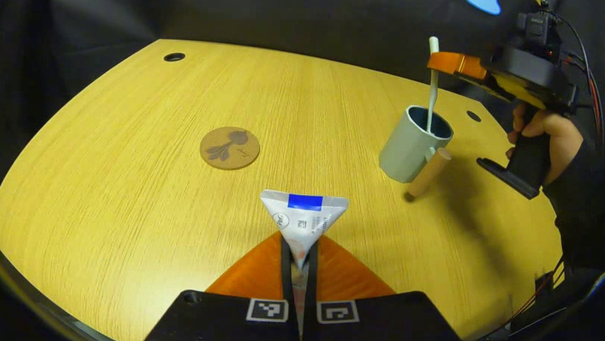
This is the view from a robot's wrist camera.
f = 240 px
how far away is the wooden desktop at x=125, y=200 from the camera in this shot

Approximately 0.230 m

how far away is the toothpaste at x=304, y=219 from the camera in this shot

Approximately 0.134 m

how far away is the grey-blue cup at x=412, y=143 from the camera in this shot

Approximately 0.277 m

